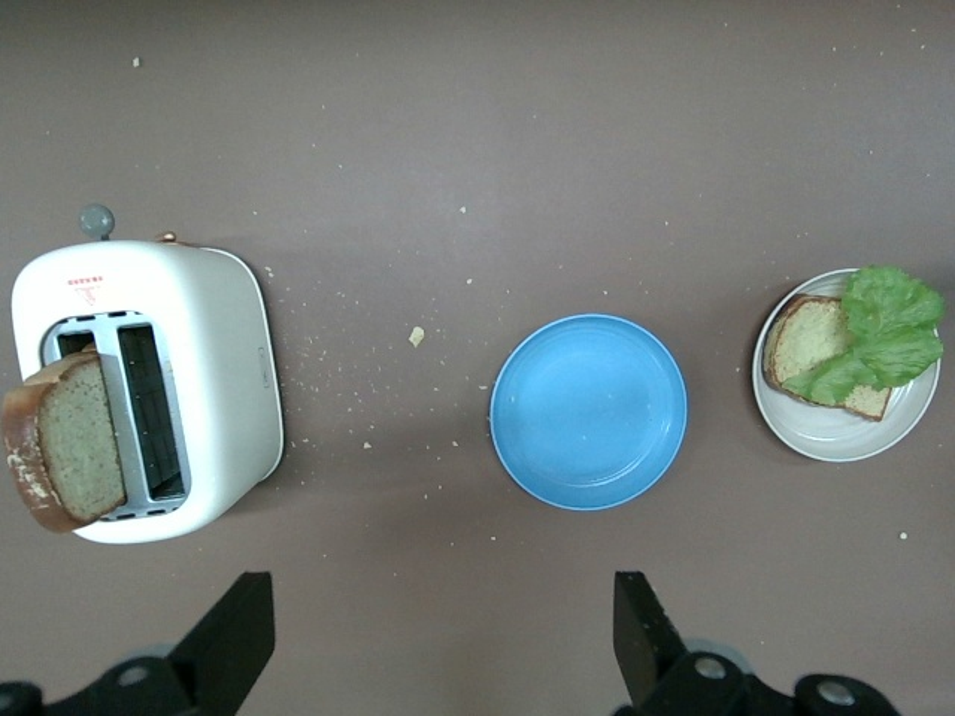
> Forward gap along the approach axis between gripper tips and the bread slice? Tell me briefly.
0.199 meters more.
> Measure the gap from the fingertips to the blue plate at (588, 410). Tell me briefly.
0.448 meters away.
> Estimate the camera's range to the white toaster. Tell me briefly.
Somewhere near 0.413 meters.
> I need to point straight at the white toaster. How much left/right, how much up/down? Answer in a sentence.
You'd go 0.207 meters to the left and 0.033 meters up.
> Checking alignment with the bread slice: does the arm go left or right? Tell me briefly.
Left, as far as I can tell.
